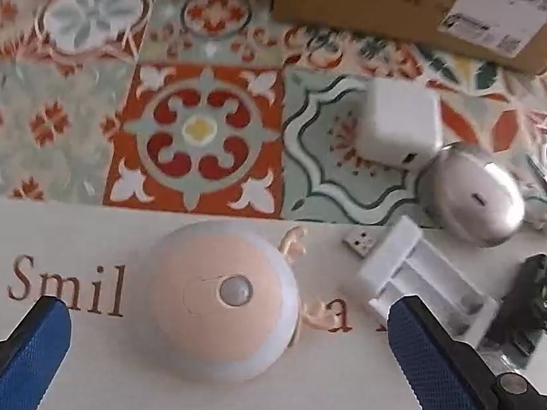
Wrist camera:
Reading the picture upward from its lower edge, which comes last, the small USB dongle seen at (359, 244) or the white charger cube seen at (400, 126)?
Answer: the white charger cube
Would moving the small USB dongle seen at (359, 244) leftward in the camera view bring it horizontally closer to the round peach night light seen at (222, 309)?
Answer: yes
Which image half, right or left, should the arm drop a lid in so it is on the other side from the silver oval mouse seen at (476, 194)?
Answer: left
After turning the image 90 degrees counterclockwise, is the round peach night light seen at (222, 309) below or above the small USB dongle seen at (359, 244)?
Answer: below
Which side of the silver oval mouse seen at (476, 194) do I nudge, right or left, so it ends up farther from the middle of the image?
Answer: left
